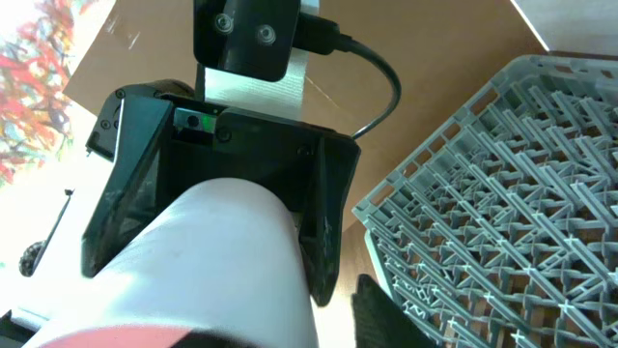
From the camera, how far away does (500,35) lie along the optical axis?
2.209ft

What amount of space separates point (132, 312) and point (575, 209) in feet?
1.776

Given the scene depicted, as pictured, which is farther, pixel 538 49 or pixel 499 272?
pixel 538 49

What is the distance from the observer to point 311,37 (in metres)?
0.144

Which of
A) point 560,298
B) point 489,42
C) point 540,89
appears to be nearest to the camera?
point 560,298

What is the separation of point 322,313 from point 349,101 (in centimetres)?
50.7

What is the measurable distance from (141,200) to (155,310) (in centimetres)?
8.8

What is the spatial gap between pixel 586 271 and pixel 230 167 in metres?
0.447

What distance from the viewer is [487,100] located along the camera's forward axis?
24.48 inches

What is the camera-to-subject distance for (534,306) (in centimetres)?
38.9

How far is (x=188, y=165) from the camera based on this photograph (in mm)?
156

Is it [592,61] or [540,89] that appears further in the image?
[540,89]

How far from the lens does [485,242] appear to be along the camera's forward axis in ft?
1.628

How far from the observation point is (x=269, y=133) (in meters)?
0.154

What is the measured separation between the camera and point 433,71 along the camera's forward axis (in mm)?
708

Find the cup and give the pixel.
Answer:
(222, 271)

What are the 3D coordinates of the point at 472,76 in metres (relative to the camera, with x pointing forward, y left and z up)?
(0.710, -0.379, 0.221)

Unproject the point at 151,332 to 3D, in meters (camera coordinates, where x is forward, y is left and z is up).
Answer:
(0.062, 0.031, -0.031)
